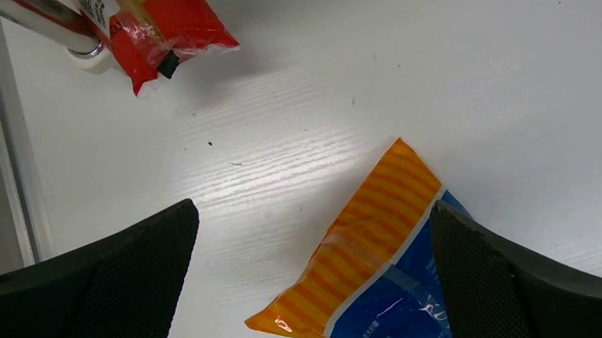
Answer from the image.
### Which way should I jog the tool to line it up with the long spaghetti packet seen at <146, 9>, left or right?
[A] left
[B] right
A

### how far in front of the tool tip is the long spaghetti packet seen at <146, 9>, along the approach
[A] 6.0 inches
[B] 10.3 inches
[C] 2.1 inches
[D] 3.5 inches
A

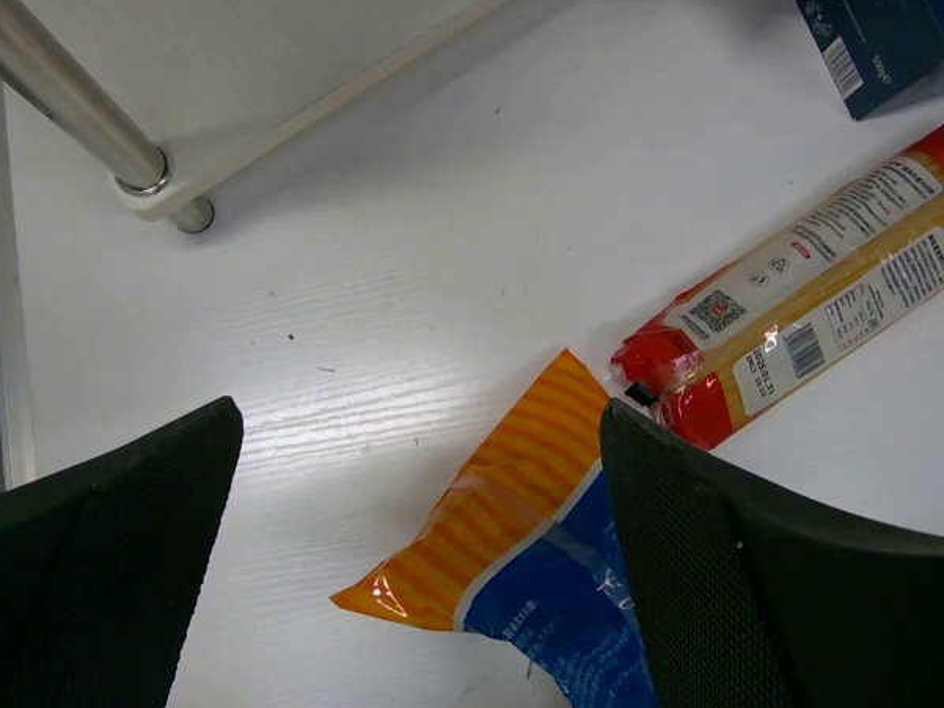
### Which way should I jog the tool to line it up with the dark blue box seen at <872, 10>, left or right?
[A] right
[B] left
A

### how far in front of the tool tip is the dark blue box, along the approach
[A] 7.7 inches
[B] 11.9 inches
B

